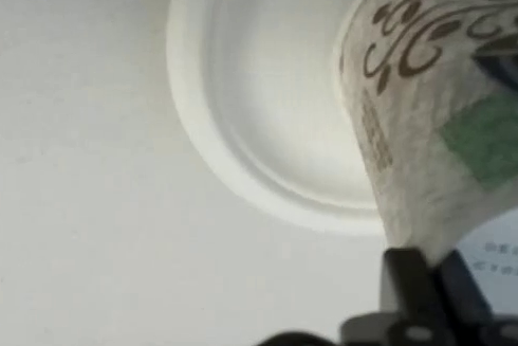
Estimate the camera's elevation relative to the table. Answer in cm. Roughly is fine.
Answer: approximately 22 cm
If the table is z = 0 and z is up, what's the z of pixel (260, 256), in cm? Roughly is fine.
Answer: approximately 0 cm
